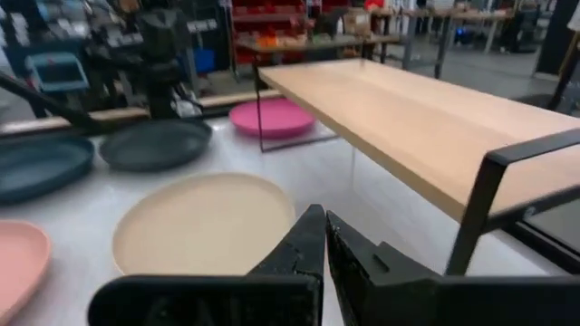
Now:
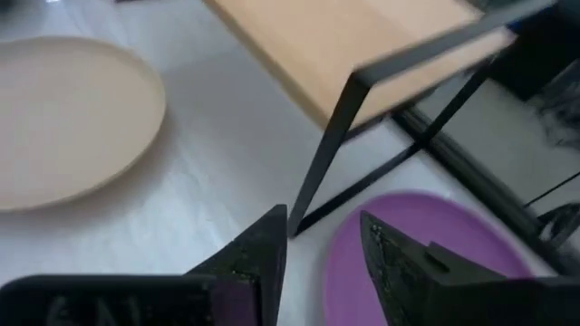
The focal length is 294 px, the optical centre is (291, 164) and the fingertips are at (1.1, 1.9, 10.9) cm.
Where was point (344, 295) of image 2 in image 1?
out of view
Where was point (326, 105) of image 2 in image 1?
[460, 196]
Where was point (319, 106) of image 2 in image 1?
[453, 197]
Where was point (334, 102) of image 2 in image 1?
[468, 192]
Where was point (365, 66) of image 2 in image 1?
[496, 149]
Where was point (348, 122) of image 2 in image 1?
[486, 208]
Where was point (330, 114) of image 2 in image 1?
[466, 202]
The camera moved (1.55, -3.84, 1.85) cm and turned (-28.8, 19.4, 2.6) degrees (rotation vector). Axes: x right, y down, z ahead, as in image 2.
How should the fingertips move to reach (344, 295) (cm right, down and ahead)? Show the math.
In image 1: out of view, so can't triangulate
Depth ≈ 24.1 cm
Right of the camera ≈ 4.4 cm
Down from the camera ≈ 10.9 cm
Offset = (right, down, depth) - fingertips = (4.4, 10.9, 24.1) - (1.1, 1.9, 10.9) = (3.3, 9.0, 13.2) cm
Would closing now pinch that exact spot? no
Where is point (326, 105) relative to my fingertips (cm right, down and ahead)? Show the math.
In image 1: (460, 196)
Lens distortion: small
Corrected for the turn = (460, 196) rotated by (28.8, -19.4, -2.6) degrees = (349, 40)
Disparity in y = 40 - 105 = -65 px
Pixels from centre = 40 - 164 = -124 px
Depth = (focal length · move down - pixels from centre · move ahead) / disparity = (294 · (-3.84) - (-124) · 1.85) / (-65) = (-1128.96 - (-229.4)) / (-65) = -899.56 / (-65) = 13.8 cm
Right of the camera = (x - centre x) · depth / focal length = (326 - 291) · 13.8 / 294 = 1.6 cm
Down from the camera = (y - centre y) · depth / focal length = (105 - 164) · 13.8 / 294 = -2.8 cm
Offset = (right, down, depth) - fingertips = (1.6, -2.8, 13.8) - (1.1, 1.9, 10.9) = (0.5, -4.7, 2.9) cm
Would closing now pinch that exact spot? no
